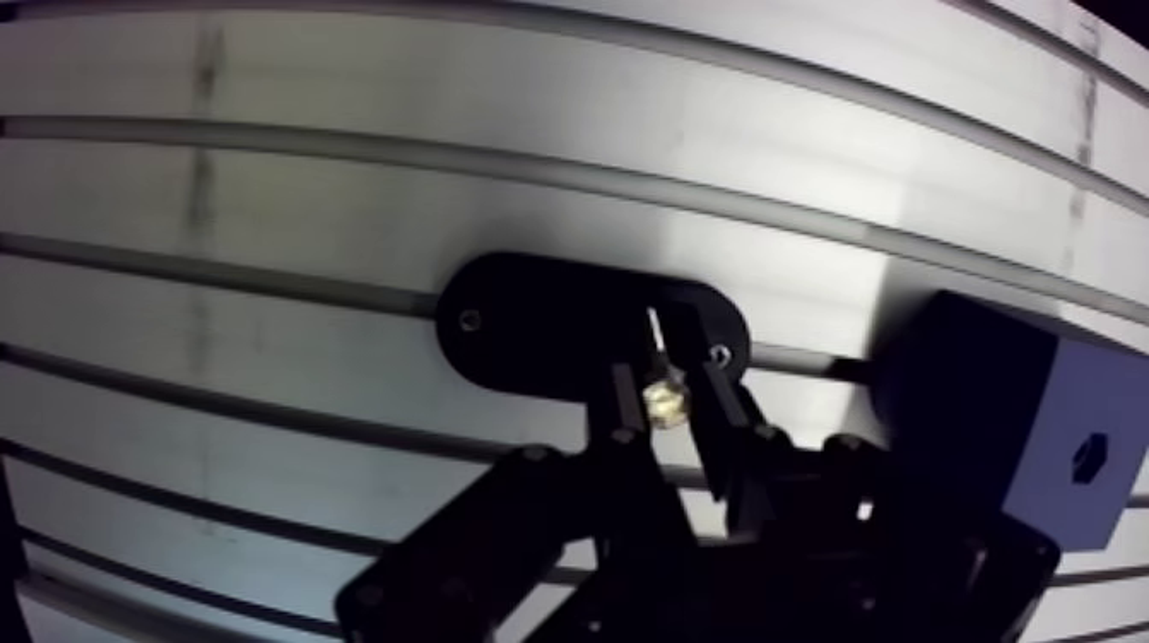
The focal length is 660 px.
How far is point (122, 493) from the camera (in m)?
0.238
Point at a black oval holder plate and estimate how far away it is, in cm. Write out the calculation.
Location: (532, 312)
Opposite edges: (582, 400), (602, 268)
Span in the image = √((602 − 582)² + (400 − 268)²) = 134 px
Real span ≈ 4.3 cm
Distance from the camera = focal length × real span ÷ span in the image = 660 × 4.3 ÷ 134 = 21.2 cm
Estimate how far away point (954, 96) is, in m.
0.199
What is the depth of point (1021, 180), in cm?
20.7
